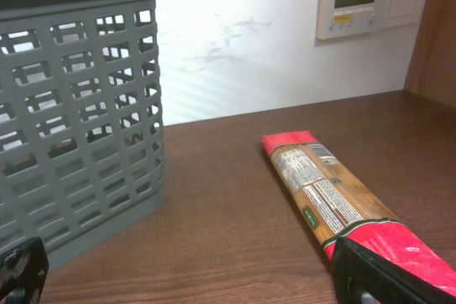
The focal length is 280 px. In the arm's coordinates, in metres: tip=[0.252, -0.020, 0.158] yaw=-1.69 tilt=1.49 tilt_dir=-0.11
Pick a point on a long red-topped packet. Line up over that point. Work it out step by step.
Long red-topped packet: at (343, 211)
Where the gripper would land: below the picture
Offset right in the picture ≈ 0.141 m
Offset up in the picture ≈ 0.156 m
Picture right, in the arm's axes = (cos(yaw), sin(yaw)) = (cos(-1.69), sin(-1.69)) = (-0.119, -0.993)
Picture up, in the arm's axes = (-sin(yaw), cos(yaw)) = (0.993, -0.119)
Move = offset right · picture right + offset up · picture up = 0.141 · (-0.119, -0.993) + 0.156 · (0.993, -0.119) = (0.138, -0.159) m
Goal = tip + move = (0.252, -0.020) + (0.138, -0.159) = (0.390, -0.179) m
Length of the move = √(0.138² + (-0.159)²) = 0.211 m
Lined up before moving (within 0.02 m)? 0.211 ≥ 0.02, so no
